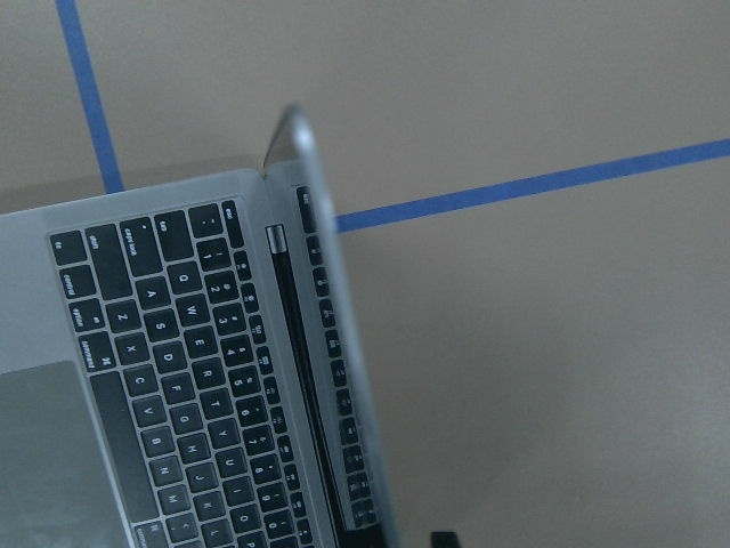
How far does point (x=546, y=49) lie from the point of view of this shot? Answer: Around 29.4 cm
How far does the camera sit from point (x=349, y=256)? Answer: Around 30.6 cm
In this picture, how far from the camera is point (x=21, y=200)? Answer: Around 28.9 cm
